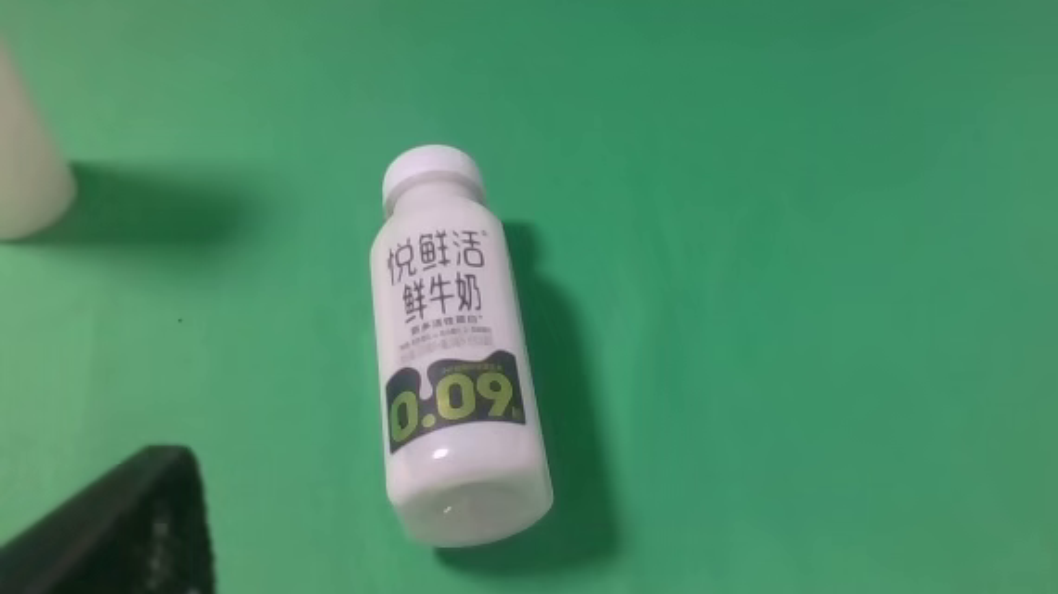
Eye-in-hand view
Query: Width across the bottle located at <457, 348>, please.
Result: Probably around 2.0 inches.
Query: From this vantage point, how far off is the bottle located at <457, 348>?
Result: 14.6 inches.
